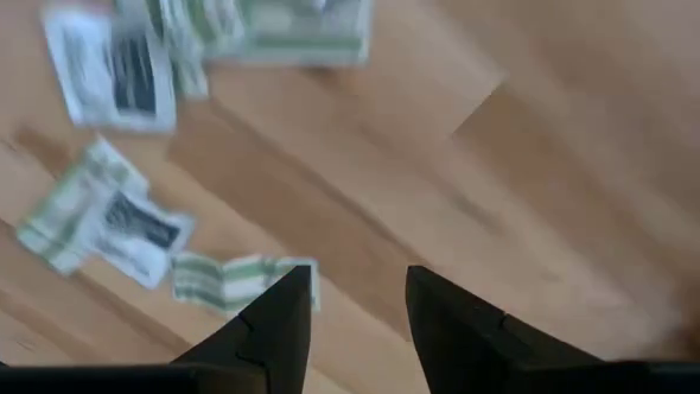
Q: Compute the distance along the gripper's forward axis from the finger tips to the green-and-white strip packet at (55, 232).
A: The green-and-white strip packet at (55, 232) is 0.092 m ahead.
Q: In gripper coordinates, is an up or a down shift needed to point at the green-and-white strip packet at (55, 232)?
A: For pointing at the green-and-white strip packet at (55, 232), the required vertical shift in the gripper's frame is down.
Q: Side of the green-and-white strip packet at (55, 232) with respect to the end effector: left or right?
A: Left, that's it.
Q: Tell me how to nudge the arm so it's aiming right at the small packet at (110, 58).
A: That's 0.109 m to the left and 0.061 m up.
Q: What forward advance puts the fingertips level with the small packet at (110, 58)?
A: 0.089 m forward.
